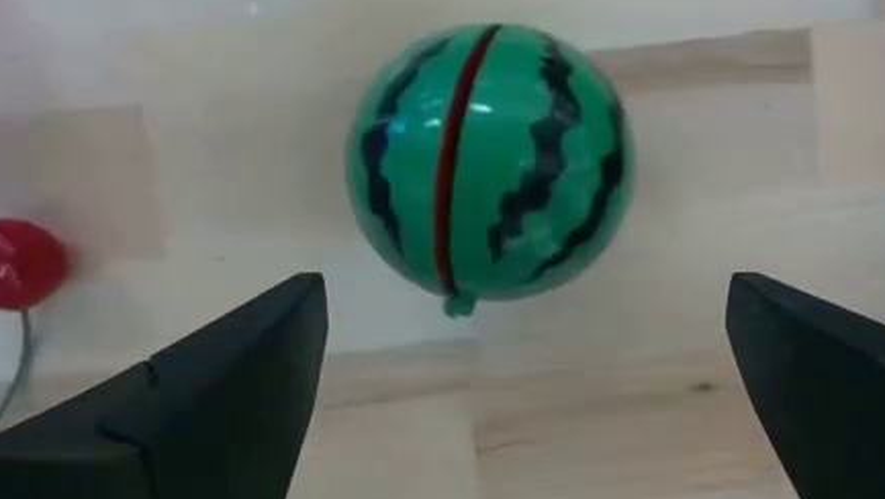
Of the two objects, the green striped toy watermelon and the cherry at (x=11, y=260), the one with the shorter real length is the cherry.
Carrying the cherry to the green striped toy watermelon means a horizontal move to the right in the frame.
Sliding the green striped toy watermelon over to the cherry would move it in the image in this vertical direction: down.
